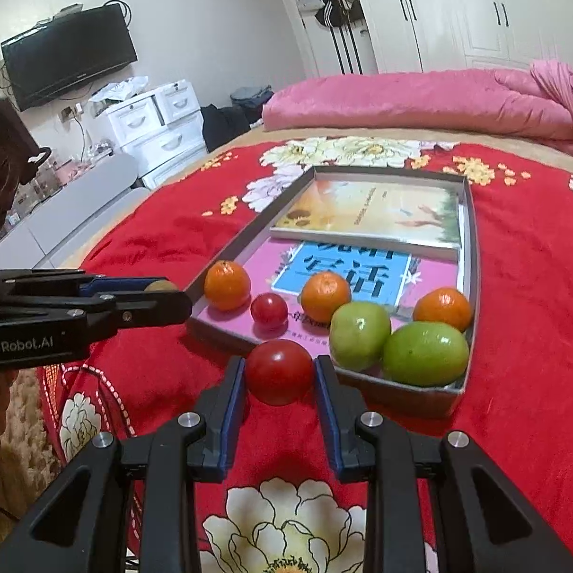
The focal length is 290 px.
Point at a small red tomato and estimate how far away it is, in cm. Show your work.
Pixel: (278, 368)
Edge pixels: (244, 372), (314, 372)
Apparent size = 314 − 244 = 70 px
Actual size ≈ 2.6 cm
Distance from the camera = focal length × actual size / apparent size = 290 × 2.6 / 70 = 10.8 cm
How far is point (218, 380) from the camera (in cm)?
20.9
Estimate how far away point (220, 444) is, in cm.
7.0
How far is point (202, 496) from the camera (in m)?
0.146
